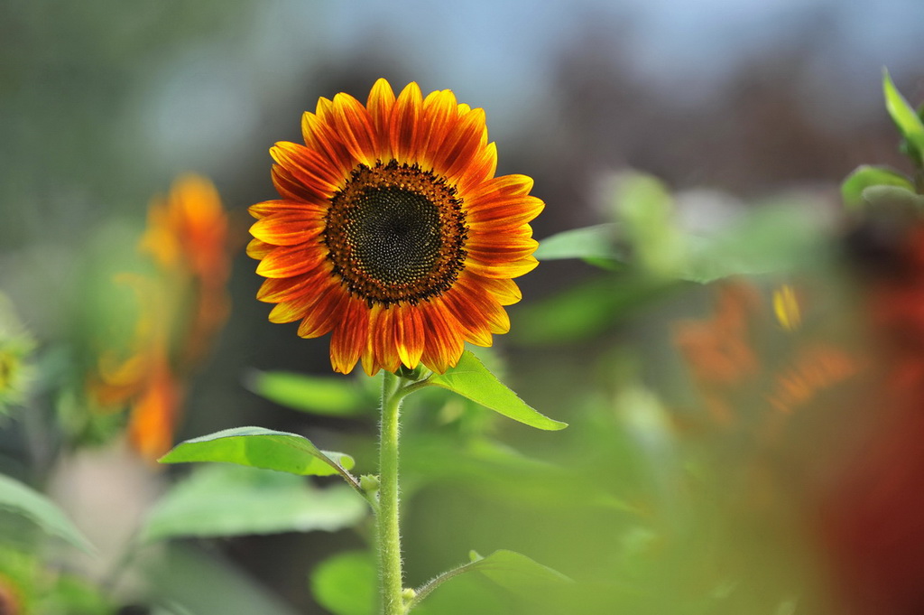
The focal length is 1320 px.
range the orange sunflower at (394,231) to the orange petal at (382,116):
4.9 cm.
the pollen ring camera depth:
55.9 cm.
distance camera to the orange sunflower at (394,231):
55.8 cm.
depth to the orange petal at (382,116):
54.3 cm.
the spot at (466,351) depth (from camera):
52.9 cm.
